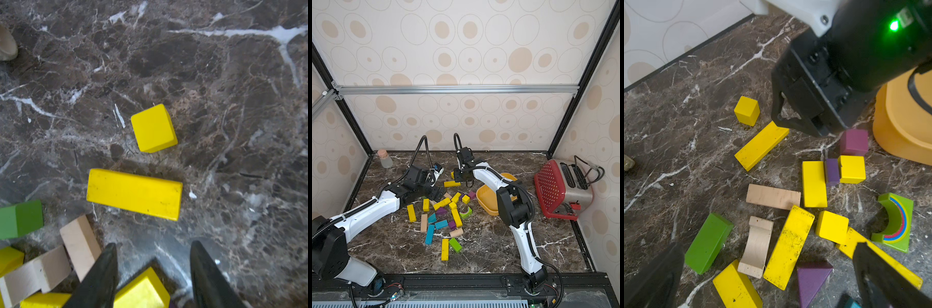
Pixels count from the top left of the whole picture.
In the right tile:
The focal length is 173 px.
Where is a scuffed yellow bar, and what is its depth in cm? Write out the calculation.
Position in the image: (788, 246)
Endpoints: (776, 242), (800, 252)
Span in the image = √((800 − 776)² + (252 − 242)²) = 26 px
Real span ≈ 3.0 cm
Distance from the camera = focal length × real span ÷ span in the image = 173 × 3.0 ÷ 26 = 20.0 cm
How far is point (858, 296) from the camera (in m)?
0.208
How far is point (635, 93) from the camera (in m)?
0.341
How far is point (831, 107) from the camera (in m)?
0.110
